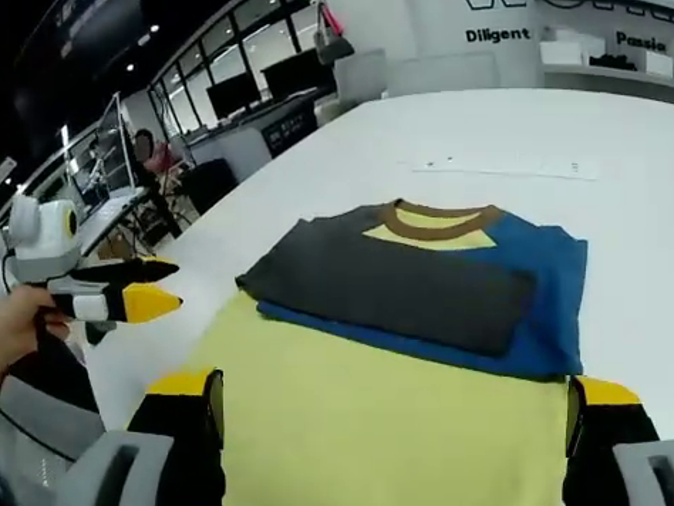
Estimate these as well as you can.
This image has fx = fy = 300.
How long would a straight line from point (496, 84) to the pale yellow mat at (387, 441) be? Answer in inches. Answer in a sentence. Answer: The real-world distance between point (496, 84) and the pale yellow mat at (387, 441) is approximately 43.5 inches.
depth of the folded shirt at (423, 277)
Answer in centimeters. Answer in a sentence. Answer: Looking through the camera, the folded shirt at (423, 277) is about 26.6 centimeters away.
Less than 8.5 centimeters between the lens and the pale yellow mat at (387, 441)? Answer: nope
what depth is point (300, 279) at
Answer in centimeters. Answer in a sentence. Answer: The distance between the lens and point (300, 279) is 32.4 centimeters.
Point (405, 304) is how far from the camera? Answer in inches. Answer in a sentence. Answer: The range from the camera to point (405, 304) is 9.8 inches.
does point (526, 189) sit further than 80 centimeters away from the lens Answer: nope
